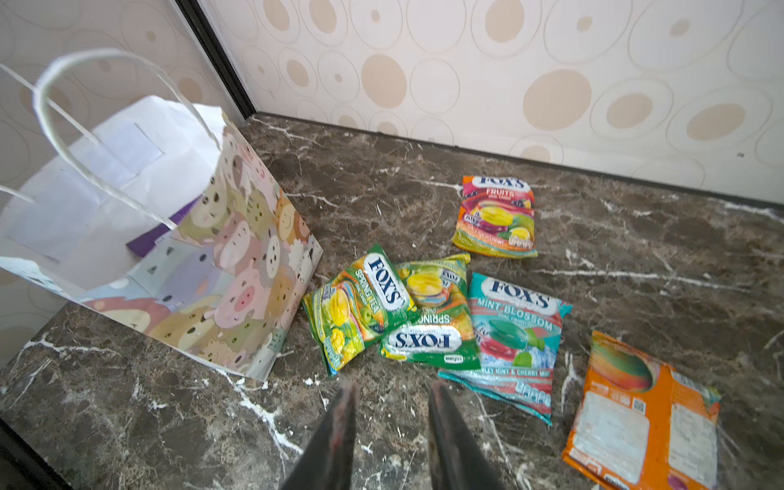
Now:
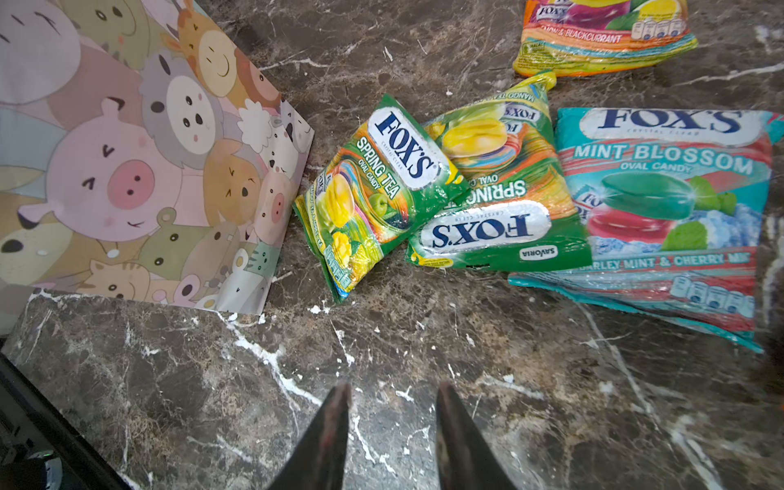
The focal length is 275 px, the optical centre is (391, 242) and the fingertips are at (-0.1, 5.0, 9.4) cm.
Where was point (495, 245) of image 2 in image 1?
[431, 351]
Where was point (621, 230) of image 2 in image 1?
[494, 351]
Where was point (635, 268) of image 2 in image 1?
[500, 374]
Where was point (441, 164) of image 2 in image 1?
[405, 298]
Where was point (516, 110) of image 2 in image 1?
[448, 273]
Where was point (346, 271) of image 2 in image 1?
[338, 356]
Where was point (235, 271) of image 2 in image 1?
[263, 348]
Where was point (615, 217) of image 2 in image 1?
[492, 343]
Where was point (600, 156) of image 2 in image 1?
[489, 307]
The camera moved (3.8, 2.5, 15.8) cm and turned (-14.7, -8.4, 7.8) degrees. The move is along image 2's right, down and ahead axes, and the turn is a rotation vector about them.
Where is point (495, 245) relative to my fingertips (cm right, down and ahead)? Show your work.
In image 1: (431, 351)
Lens distortion: small, but non-square pixels can throw off triangulation
Estimated depth: about 20.4 cm
Right of the camera = (x - centre x) * depth / focal length = (495 - 391) * 20.4 / 275 = 7.7 cm
Down from the camera = (y - centre y) * depth / focal length = (245 - 242) * 20.4 / 275 = 0.2 cm
Offset = (right, down, depth) - fingertips = (7.7, 0.2, 20.4) - (-0.1, 5.0, 9.4) = (7.8, -4.8, 11.0) cm
Would the fingertips close on that exact spot? no
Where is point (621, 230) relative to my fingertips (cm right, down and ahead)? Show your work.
In image 1: (494, 351)
Lens distortion: small
Corrected for the turn = (494, 351) rotated by (14.7, 8.4, -7.8) degrees = (545, 263)
Disparity in x = 545 - 621 = -76 px
Pixels from centre = 545 - 391 = 154 px
Depth = (focal length * move right - pixels from centre * move ahead) / disparity = (275 * 3.8 - 154 * 15.8) / (-76) = (1045 - 2433.2) / (-76) = -1388.2 / (-76) = 18.3 cm
Right of the camera = (x - centre x) * depth / focal length = (621 - 391) * 18.3 / 275 = 15.3 cm
Down from the camera = (y - centre y) * depth / focal length = (230 - 242) * 18.3 / 275 = -0.8 cm
Offset = (right, down, depth) - fingertips = (15.3, -0.8, 18.3) - (-0.1, 5.0, 9.4) = (15.4, -5.8, 8.9) cm
Would the fingertips close on that exact spot? no
